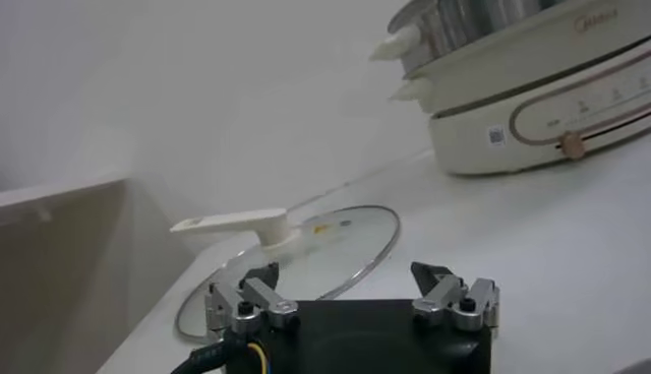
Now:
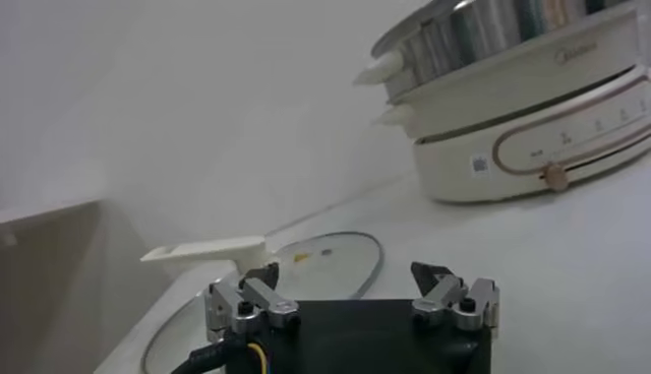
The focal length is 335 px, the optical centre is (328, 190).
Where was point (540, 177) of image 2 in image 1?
[557, 146]
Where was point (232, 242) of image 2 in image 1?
[255, 214]
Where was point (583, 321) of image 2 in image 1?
[593, 273]
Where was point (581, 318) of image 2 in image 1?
[591, 271]
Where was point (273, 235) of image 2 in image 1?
[294, 209]
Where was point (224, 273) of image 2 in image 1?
[246, 247]
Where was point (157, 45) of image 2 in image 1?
[175, 26]
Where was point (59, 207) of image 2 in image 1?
[90, 185]
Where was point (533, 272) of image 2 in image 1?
[547, 234]
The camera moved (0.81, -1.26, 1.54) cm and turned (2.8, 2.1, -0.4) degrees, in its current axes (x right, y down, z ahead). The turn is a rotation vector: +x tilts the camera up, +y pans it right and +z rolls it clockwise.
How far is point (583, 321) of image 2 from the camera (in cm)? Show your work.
In image 1: (593, 273)
Lens distortion: small
Corrected for the turn = (593, 273) rotated by (-2.8, -2.1, 0.4) degrees = (576, 290)
Disparity in y = 290 − 321 = -31 px
Pixels from centre = 290 − 190 = 100 px
Depth = (focal length × move down − pixels from centre × move ahead) / disparity = (335 × (-1.26) − 100 × 1.54) / (-31) = (-422.1 − 154) / (-31) = -576.1 / (-31) = 18.6 cm
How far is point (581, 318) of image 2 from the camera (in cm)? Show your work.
In image 1: (591, 271)
Lens distortion: small
Corrected for the turn = (591, 271) rotated by (-2.8, -2.1, 0.4) degrees = (574, 288)
Disparity in y = 288 − 318 = -30 px
Pixels from centre = 288 − 190 = 98 px
Depth = (focal length × move down − pixels from centre × move ahead) / disparity = (335 × (-1.26) − 98 × 1.54) / (-30) = (-422.1 − 150.92) / (-30) = -573.02 / (-30) = 19.1 cm
